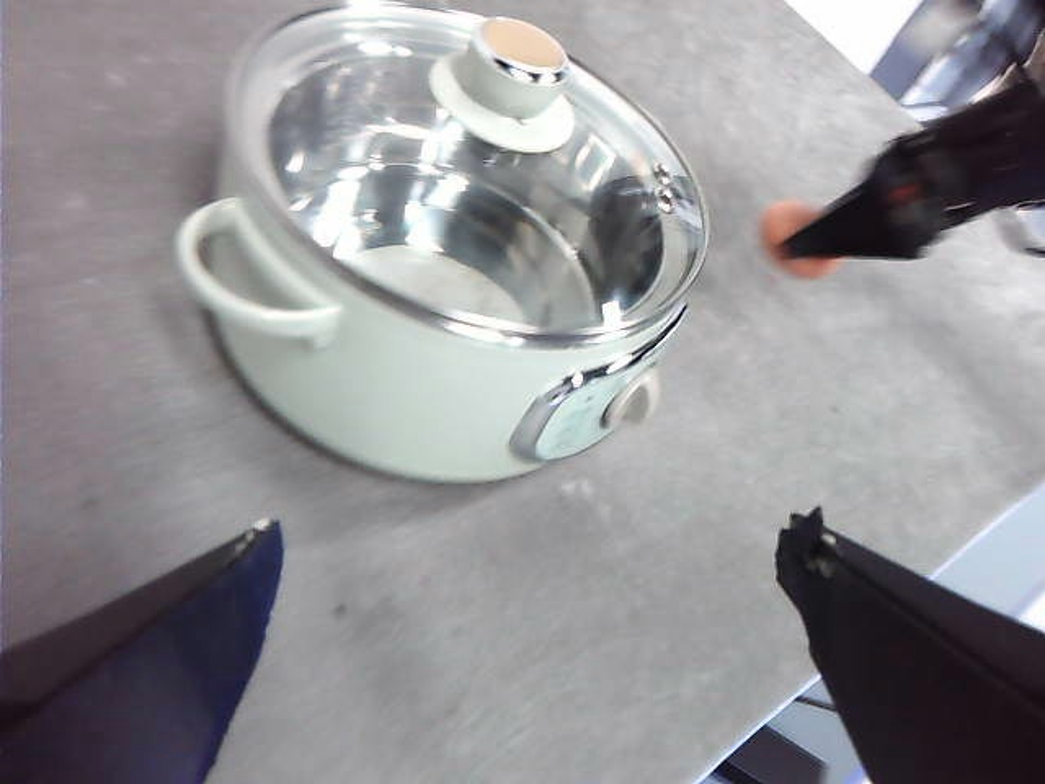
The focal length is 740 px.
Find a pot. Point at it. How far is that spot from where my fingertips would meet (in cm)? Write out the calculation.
Where the fingertips would meet: at (533, 542), depth ≈ 13.3 cm
Pot: at (451, 236), depth ≈ 49.0 cm
Ahead = object depth - fingertip depth = 49.0 - 13.3 = 35.7 cm
Right of the fingertips ≈ -5.5 cm
Down from the fingertips ≈ -13.1 cm
Distance = √(ahead² + right² + down²) = √(35.7² + (-5.5)² + (-13.1)²) = 38.4 cm
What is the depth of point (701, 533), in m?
0.451
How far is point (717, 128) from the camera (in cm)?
76.8
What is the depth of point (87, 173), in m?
0.452
